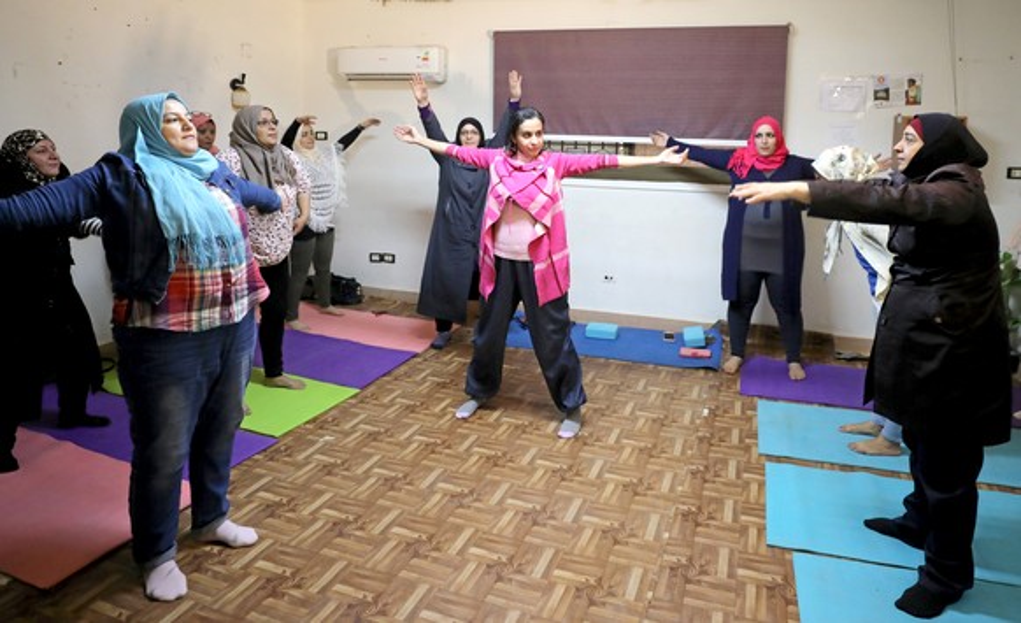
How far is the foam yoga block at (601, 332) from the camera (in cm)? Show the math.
Opposite edges: (585, 330), (618, 332)
Real size ≈ 21.3 cm
Apparent size = √((618 - 585)² + (332 - 330)²) = 33 px
Focal length ≈ 790 px
Distance from the camera = focal length · real size / apparent size = 790 · 21.3 / 33 = 509.9 cm
